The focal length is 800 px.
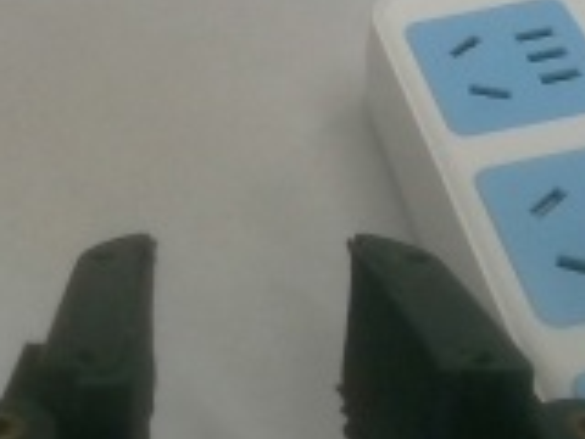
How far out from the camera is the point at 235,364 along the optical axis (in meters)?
0.162

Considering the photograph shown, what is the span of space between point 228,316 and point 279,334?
0.012m

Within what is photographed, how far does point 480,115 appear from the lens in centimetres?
16.0

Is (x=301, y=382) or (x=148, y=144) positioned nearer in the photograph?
(x=301, y=382)

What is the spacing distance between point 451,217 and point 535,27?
0.051m

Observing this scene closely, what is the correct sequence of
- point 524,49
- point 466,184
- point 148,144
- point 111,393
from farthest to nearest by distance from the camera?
point 148,144, point 524,49, point 466,184, point 111,393

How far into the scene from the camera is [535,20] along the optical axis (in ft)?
0.575

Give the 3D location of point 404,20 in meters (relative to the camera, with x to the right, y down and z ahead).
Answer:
(0.023, -0.043, 0.177)

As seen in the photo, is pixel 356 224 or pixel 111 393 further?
pixel 356 224

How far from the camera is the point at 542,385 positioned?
0.422 feet

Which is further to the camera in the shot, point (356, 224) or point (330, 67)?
point (330, 67)

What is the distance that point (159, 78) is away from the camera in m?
0.209

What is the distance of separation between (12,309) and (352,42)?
112 mm

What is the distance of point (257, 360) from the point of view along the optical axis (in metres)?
0.163

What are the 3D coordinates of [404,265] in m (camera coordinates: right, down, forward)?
(0.012, 0.005, 0.094)

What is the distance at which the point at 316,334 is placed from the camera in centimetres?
16.6

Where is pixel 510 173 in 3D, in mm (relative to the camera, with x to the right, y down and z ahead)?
(39, -8, 151)

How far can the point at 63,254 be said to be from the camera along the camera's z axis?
17.7 centimetres

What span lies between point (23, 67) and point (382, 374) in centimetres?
16.1

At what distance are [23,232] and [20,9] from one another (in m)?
0.081

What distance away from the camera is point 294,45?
0.216m

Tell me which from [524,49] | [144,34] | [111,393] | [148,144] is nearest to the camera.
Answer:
[111,393]

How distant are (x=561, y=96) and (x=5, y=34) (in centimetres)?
14.9
